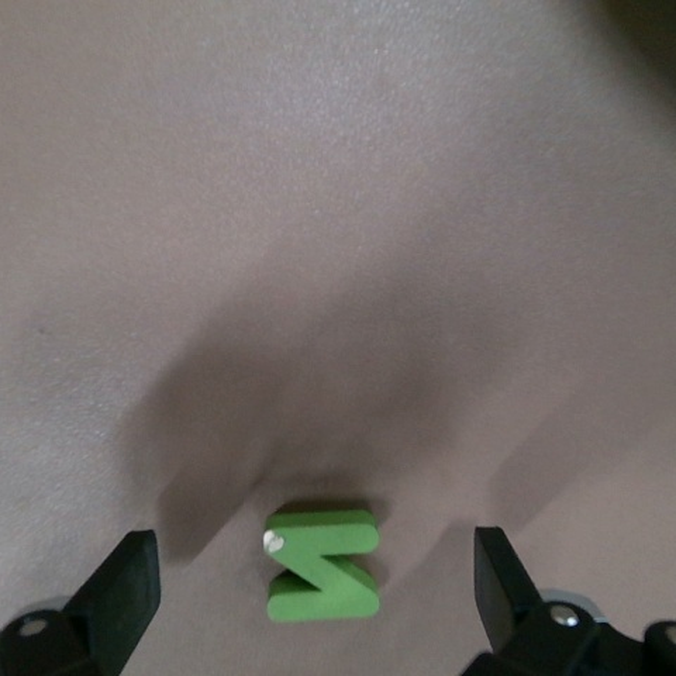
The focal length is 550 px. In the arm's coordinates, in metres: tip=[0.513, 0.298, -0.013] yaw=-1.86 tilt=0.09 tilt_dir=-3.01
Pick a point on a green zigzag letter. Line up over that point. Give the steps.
Green zigzag letter: at (323, 568)
Going straight down, the gripper lands at: (316, 538)
Error right in the image ≈ 0.002 m
Error up in the image ≈ -0.002 m
Image right, in the arm's axes = (cos(yaw), sin(yaw)) = (cos(-1.86), sin(-1.86)) = (-0.285, -0.958)
Image up, in the arm's axes = (-sin(yaw), cos(yaw)) = (0.958, -0.285)
Move = error right × image right + error up × image up = 0.002 × (-0.285, -0.958) + (-0.002) × (0.958, -0.285) = (-0.002, -0.001) m
New position = tip + move = (0.513, 0.298) + (-0.002, -0.001) = (0.511, 0.297) m
Length of the move = √((-0.002)² + (-0.001)²) = 0.002 m
Already lined up (within 0.02 m)? 0.002 < 0.02, so yes
